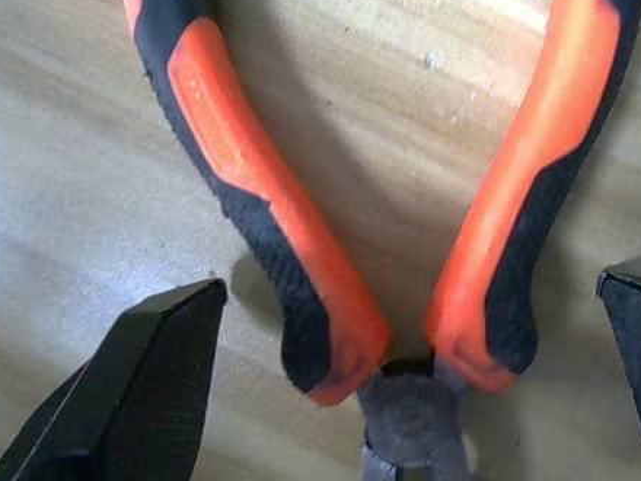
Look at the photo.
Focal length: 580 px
Depth to point (547, 86), please.
About 8.5 cm from the camera.
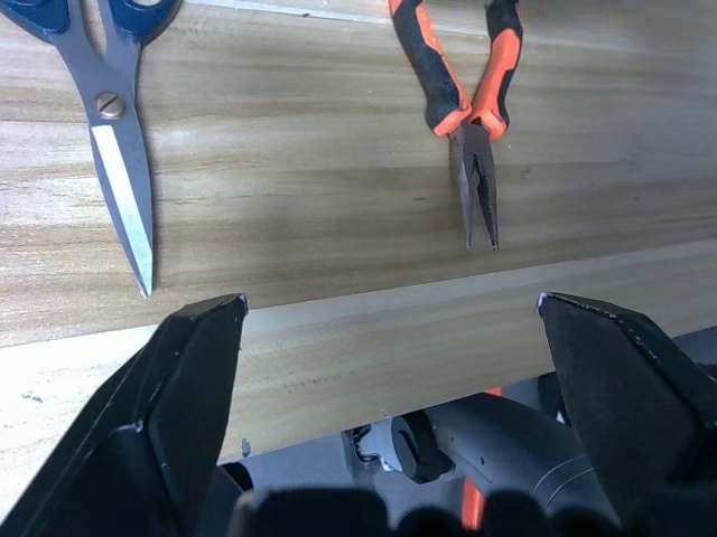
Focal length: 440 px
Depth to point (437, 335), please.
About 20.0 cm from the camera.
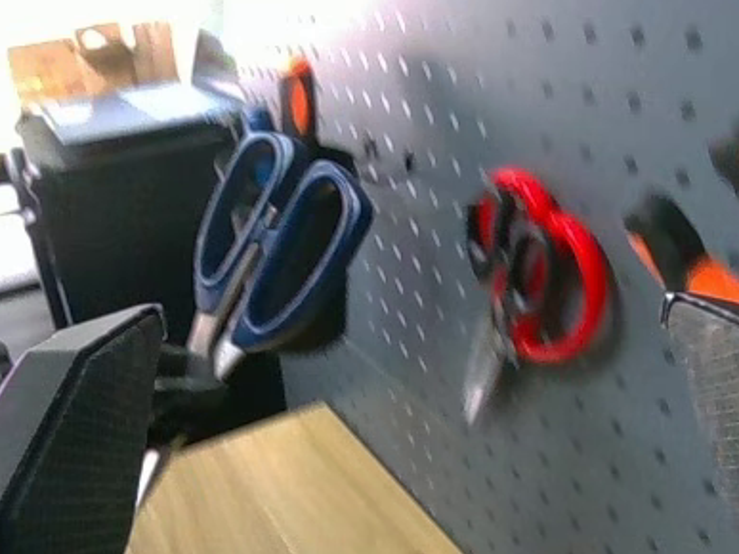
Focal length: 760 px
Depth to point (625, 451), please.
About 33.6 cm from the camera.
